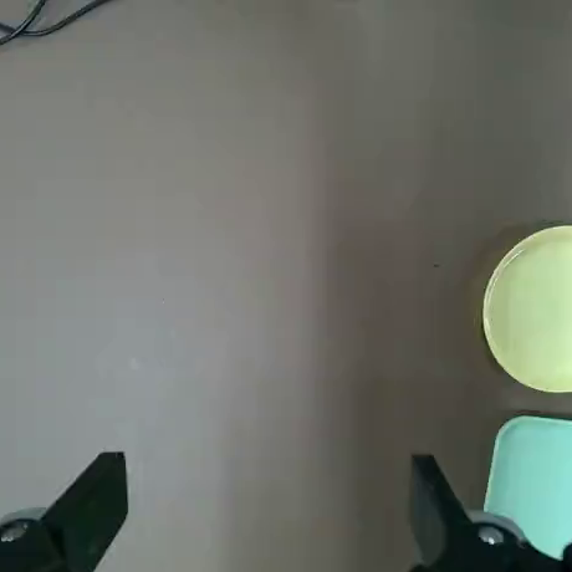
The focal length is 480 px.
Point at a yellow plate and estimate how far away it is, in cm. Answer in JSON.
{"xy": [563, 304], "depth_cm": 54.2}
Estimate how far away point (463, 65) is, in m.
0.514
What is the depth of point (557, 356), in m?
0.547
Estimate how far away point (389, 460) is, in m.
0.554
